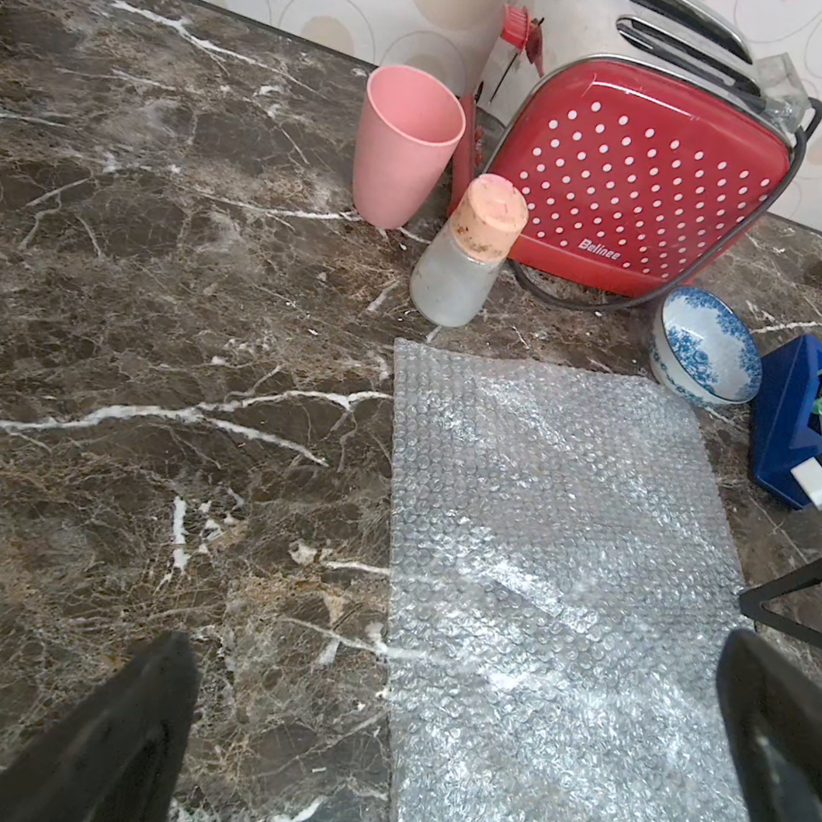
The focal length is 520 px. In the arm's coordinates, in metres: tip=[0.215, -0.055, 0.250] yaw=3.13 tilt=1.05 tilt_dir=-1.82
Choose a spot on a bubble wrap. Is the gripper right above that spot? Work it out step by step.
Bubble wrap: at (567, 567)
Where the gripper would land: (289, 682)
Gap right in the picture ~ 0.188 m
Gap up in the picture ~ 0.070 m
Picture right, in the arm's axes = (cos(yaw), sin(yaw)) = (cos(3.13), sin(3.13)) = (-1.000, 0.012)
Picture up, in the arm's axes = (-sin(yaw), cos(yaw)) = (-0.012, -1.000)
Move = gap right * picture right + gap up * picture up = 0.188 * (-1.000, 0.012) + 0.070 * (-0.012, -1.000) = (-0.189, -0.068) m
Goal = tip + move = (0.215, -0.055) + (-0.189, -0.068) = (0.026, -0.123) m
Distance to move = sqrt((-0.189)**2 + (-0.068)**2) = 0.201 m
Lined up (within 0.02 m)? 0.201 >= 0.02, so no
